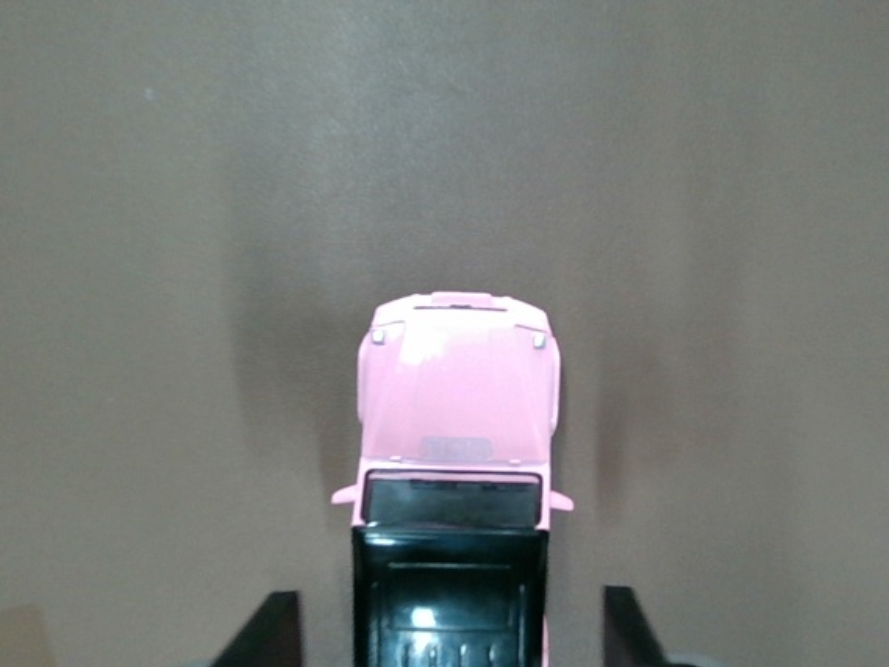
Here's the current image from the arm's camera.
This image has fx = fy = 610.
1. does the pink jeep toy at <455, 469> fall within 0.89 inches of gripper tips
no
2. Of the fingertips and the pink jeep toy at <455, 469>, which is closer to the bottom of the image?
the fingertips
